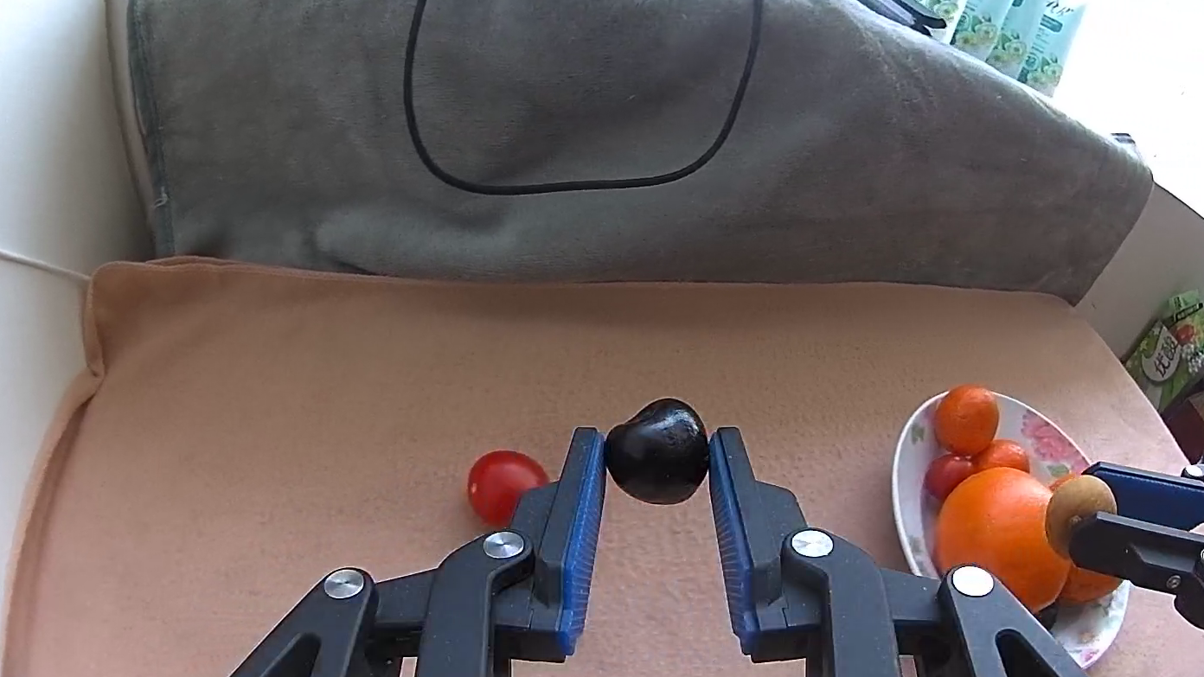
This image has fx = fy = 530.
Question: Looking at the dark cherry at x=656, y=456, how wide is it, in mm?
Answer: 24 millimeters.

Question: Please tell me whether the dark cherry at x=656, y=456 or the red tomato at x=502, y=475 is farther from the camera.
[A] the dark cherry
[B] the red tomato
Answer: [B] the red tomato

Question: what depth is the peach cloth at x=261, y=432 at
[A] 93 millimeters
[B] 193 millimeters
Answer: [B] 193 millimeters

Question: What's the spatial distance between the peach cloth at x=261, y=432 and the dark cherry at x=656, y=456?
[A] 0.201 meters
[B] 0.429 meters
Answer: [A] 0.201 meters

